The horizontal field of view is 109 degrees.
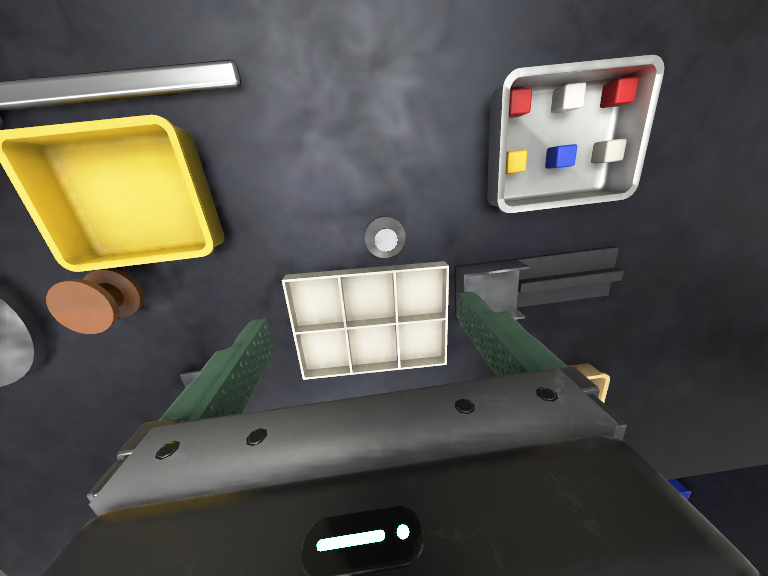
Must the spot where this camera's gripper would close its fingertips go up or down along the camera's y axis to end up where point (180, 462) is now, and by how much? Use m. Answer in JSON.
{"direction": "down", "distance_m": 0.020}

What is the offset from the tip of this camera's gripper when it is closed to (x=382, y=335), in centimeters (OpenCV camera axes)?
(0.8, 5.3, 25.6)

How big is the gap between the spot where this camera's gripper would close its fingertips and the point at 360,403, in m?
0.092

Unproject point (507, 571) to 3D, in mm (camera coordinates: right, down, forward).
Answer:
(17, 40, 39)

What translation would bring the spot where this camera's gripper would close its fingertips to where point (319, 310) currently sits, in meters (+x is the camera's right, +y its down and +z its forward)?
(-0.082, 0.013, 0.232)

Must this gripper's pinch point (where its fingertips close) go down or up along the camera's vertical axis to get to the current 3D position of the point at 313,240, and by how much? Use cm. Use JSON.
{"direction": "up", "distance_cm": 8.2}

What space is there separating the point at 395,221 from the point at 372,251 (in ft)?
0.155

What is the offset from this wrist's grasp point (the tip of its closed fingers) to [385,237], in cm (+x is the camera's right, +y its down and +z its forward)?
(1.2, -8.0, 17.0)

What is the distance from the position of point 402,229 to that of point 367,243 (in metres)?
0.047

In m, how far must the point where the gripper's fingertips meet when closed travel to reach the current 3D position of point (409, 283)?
0.234

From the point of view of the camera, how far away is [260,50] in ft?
0.936

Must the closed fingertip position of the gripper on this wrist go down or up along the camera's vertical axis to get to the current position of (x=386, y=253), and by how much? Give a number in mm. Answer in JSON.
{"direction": "up", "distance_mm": 63}

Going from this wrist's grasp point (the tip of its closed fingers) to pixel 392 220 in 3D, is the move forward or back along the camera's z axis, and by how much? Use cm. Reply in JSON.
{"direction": "forward", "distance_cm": 17.6}

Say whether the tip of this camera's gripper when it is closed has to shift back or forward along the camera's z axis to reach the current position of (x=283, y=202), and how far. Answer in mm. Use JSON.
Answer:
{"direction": "forward", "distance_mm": 178}

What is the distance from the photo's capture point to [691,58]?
1.047 feet

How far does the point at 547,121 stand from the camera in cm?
32.8

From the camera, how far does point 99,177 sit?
1.023ft

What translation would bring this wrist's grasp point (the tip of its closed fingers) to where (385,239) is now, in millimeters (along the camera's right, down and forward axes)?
(12, -78, 171)

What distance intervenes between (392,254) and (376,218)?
49 mm

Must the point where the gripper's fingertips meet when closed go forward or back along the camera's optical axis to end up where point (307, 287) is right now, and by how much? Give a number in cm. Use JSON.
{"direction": "forward", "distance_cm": 21.8}
